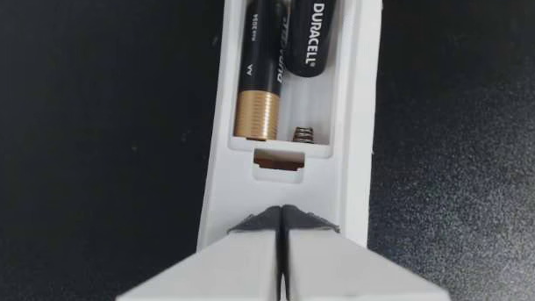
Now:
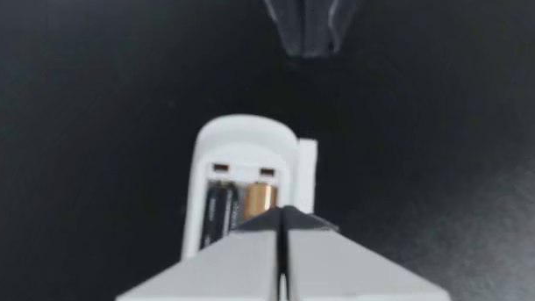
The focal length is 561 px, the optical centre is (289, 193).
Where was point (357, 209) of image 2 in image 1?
[435, 39]
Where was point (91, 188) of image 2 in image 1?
[101, 9]
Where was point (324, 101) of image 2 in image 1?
out of view
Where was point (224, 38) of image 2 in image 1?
out of view
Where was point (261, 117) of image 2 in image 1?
out of view
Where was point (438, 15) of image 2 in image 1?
out of view
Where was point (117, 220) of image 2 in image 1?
[134, 50]
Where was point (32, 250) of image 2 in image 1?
[31, 85]
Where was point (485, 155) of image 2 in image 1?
out of view
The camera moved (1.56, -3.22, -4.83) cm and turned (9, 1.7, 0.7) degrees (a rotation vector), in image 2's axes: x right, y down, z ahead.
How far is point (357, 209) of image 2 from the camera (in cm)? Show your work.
In image 1: (435, 39)
Lens distortion: small
With the camera's turn undone = (435, 39) rotated by (-9, -1.7, -0.7) degrees = (412, 130)
Disparity in y = 130 − 209 = -79 px
Pixels from centre = 130 − 193 = -63 px
Depth = (focal length × move down − pixels from centre × move ahead) / disparity = (561 × (-3.22) − (-63) × (-4.83)) / (-79) = (-1806.42 − 304.29) / (-79) = -2110.71 / (-79) = 26.7 cm
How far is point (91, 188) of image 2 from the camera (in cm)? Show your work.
In image 1: (101, 9)
Lens distortion: small
With the camera's turn undone = (101, 9) rotated by (-9, -1.7, -0.7) degrees = (88, 104)
Disparity in y = 104 − 188 = -84 px
Pixels from centre = 104 − 193 = -89 px
Depth = (focal length × move down − pixels from centre × move ahead) / disparity = (561 × (-3.22) − (-89) × (-4.83)) / (-84) = (-1806.42 − 429.87) / (-84) = -2236.29 / (-84) = 26.6 cm
